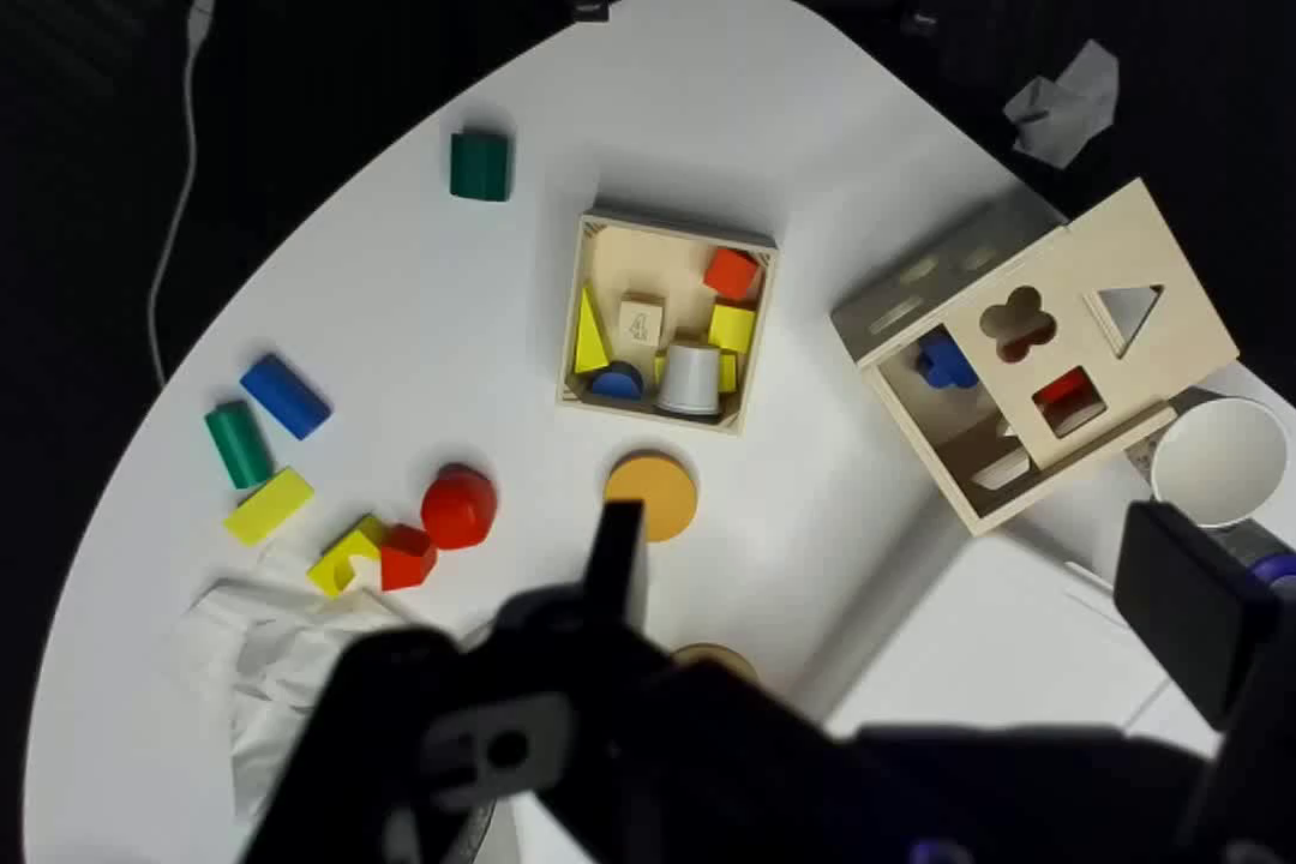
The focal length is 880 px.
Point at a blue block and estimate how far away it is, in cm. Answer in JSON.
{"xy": [273, 382], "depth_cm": 65.8}
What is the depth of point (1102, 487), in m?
0.692
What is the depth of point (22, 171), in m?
1.346
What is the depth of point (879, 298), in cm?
61.4
